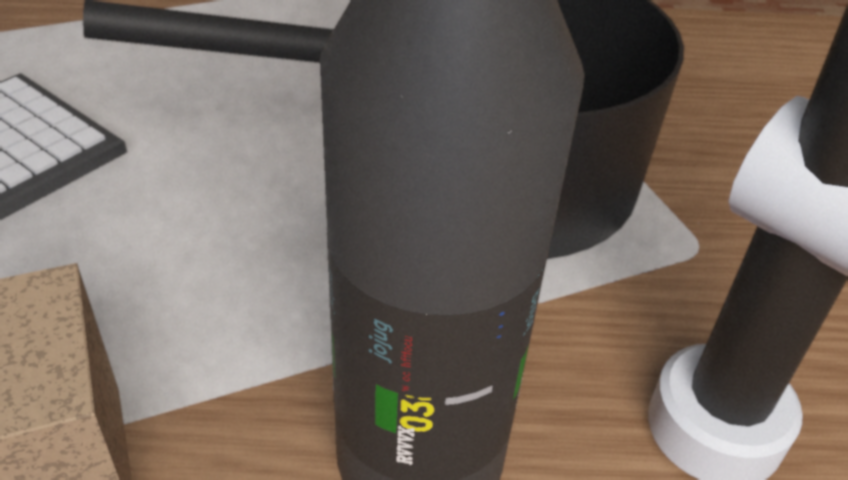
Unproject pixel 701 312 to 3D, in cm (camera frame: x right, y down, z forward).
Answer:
(17.2, 4.5, 52.1)

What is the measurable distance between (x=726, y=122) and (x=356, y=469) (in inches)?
17.36

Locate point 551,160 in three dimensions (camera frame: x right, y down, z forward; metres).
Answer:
(0.041, -0.026, 0.272)

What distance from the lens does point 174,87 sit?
67.1 cm

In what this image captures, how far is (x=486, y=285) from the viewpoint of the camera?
0.29 metres

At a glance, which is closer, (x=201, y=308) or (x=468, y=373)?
(x=468, y=373)

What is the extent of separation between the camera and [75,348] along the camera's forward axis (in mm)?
352

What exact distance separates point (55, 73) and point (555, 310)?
1.471 ft

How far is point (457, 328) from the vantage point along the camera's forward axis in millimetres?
307

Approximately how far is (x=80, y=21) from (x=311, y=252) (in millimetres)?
364

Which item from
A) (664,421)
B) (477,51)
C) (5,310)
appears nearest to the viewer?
(477,51)

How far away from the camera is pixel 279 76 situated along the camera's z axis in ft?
2.27

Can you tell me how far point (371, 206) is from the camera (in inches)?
10.88

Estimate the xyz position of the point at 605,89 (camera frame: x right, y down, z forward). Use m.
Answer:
(0.137, -0.114, 0.635)

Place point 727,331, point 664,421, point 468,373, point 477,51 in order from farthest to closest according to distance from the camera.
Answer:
point 664,421, point 727,331, point 468,373, point 477,51

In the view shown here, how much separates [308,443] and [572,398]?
0.483 ft

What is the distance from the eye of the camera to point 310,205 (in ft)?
1.89

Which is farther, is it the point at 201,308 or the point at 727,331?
the point at 201,308

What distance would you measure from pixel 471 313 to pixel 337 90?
95 mm

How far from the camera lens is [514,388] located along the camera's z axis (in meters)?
0.36

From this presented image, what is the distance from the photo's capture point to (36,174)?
56.3 centimetres

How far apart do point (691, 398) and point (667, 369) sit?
21 millimetres
